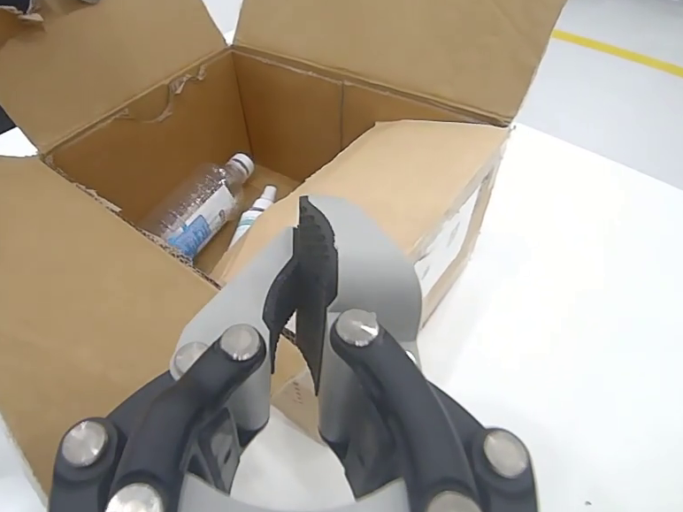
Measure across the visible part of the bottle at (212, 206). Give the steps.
True size ≈ 6.4 cm
Edges: (186, 181), (227, 221)
Size in the image = √((227 - 186)² + (221 - 181)²) = 57 px
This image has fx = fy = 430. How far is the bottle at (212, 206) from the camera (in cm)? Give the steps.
Depth = focal length · true size / size in the image = 430 · 6.4 / 57 = 48.3 cm
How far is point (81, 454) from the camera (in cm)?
6.6
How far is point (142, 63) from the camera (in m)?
0.407
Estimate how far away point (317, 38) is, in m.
0.404
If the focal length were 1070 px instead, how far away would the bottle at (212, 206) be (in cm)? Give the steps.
Depth = focal length · true size / size in the image = 1070 · 6.4 / 57 = 120.1 cm
